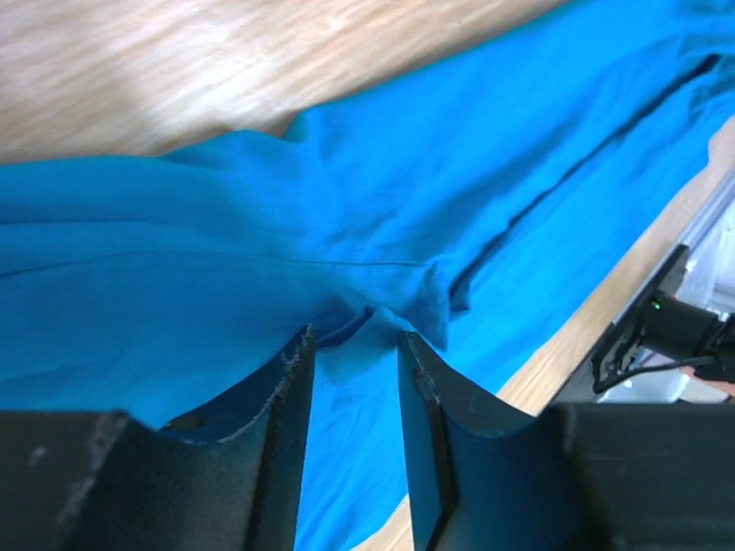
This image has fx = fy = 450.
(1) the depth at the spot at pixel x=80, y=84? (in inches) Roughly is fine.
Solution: 4
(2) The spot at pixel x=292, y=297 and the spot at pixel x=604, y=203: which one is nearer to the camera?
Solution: spot at pixel x=292, y=297
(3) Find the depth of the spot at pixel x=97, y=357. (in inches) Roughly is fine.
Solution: 5
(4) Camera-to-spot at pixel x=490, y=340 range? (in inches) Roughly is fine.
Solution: 11
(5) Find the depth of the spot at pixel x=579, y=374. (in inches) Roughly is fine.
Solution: 17
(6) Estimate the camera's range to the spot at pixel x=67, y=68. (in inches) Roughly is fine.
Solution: 4
